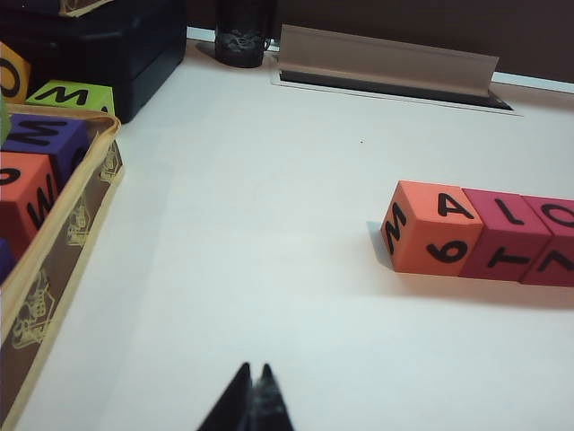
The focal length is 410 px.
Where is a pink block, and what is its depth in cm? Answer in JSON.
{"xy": [513, 238], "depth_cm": 28.8}
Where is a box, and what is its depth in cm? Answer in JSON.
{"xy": [40, 285], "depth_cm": 20.9}
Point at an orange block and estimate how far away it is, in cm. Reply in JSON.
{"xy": [14, 67], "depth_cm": 33.7}
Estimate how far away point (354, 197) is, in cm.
37.8
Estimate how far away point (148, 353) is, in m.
0.23
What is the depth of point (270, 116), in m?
0.49
